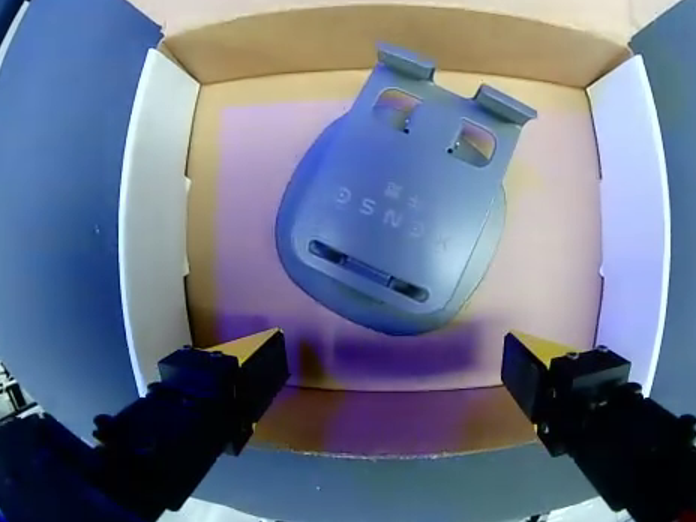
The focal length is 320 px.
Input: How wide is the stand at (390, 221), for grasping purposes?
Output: 7.9 cm
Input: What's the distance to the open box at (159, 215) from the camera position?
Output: 10.5 cm
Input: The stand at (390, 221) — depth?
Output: 9.8 cm
